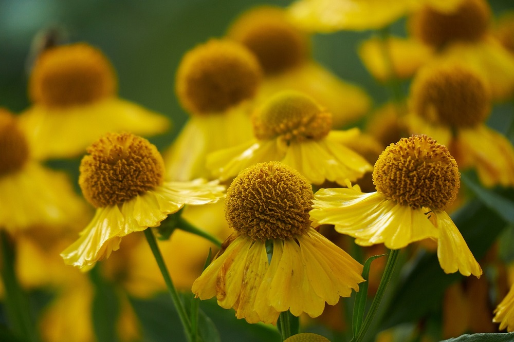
| the fuzzy flower disc at (x=417, y=173) physical width | 2.0 cm |
| the yellow daisy-like flower at (x=292, y=255)_width | 3.5 cm |
